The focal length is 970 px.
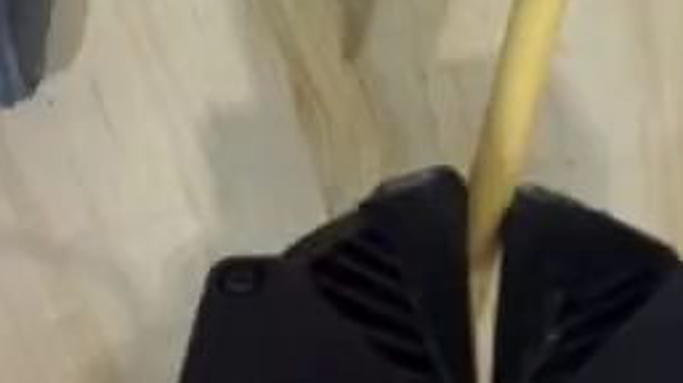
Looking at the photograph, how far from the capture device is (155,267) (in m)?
0.365

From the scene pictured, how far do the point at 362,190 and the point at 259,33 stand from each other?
71mm

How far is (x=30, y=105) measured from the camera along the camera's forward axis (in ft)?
1.102

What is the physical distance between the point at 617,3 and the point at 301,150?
0.130 meters

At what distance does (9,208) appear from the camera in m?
0.349

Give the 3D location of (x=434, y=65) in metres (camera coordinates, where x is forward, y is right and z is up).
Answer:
(0.351, 0.034, 0.046)

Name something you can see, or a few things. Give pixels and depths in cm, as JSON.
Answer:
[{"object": "yellow pen", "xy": [519, 75], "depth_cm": 18.5}]

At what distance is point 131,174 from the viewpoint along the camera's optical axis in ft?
1.147

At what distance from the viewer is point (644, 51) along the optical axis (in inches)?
14.26

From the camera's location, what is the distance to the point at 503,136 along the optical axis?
0.188m

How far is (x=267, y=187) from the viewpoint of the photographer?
0.360 metres

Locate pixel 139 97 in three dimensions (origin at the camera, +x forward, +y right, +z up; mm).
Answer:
(339, -67, 32)

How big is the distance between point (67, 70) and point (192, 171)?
0.176ft

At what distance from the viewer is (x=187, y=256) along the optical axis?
1.199 ft

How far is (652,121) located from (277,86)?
0.148m
